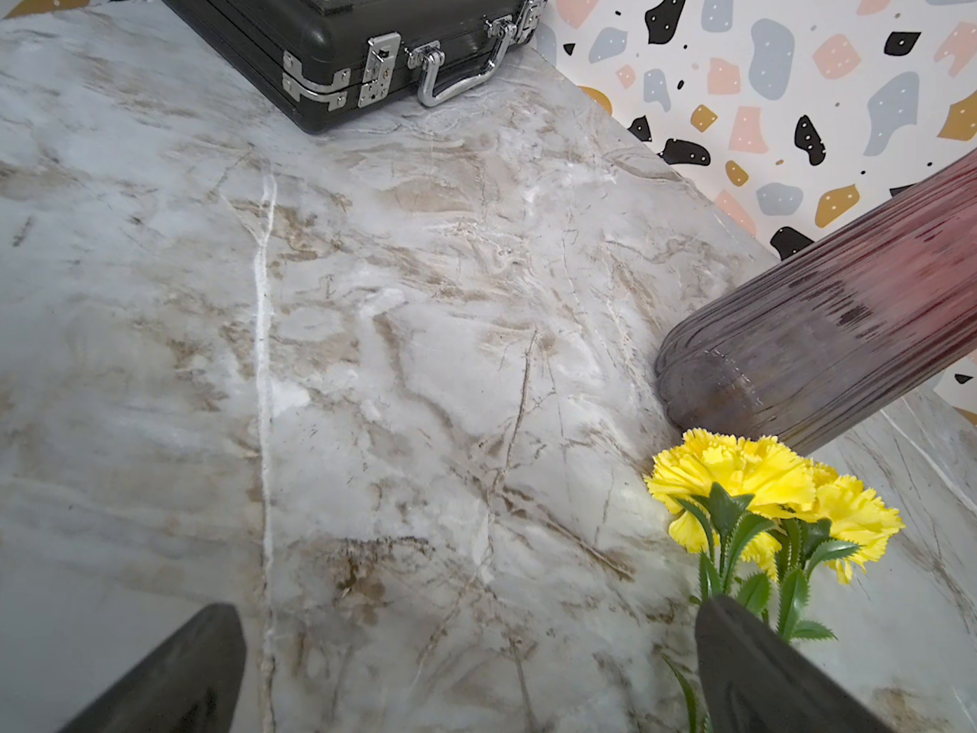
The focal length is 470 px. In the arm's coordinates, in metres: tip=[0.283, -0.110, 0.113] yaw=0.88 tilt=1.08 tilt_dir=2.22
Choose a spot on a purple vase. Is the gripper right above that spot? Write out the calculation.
Purple vase: pixel (895, 311)
Where the gripper would land: (358, 646)
Offset right in the image: about 0.203 m
Offset up in the image: about 0.121 m
Image right, in the arm's axes = (cos(yaw), sin(yaw)) = (cos(0.88), sin(0.88)) = (0.637, 0.771)
Image up, in the arm's axes = (-sin(yaw), cos(yaw)) = (-0.771, 0.637)
Move = offset right * image right + offset up * image up = 0.203 * (0.637, 0.771) + 0.121 * (-0.771, 0.637) = (0.036, 0.234) m
Goal = tip + move = (0.283, -0.110) + (0.036, 0.234) = (0.319, 0.124) m
Distance to move = sqrt(0.036^2 + 0.234^2) = 0.237 m
Lined up (within 0.02 m)? 0.237 >= 0.02, so no
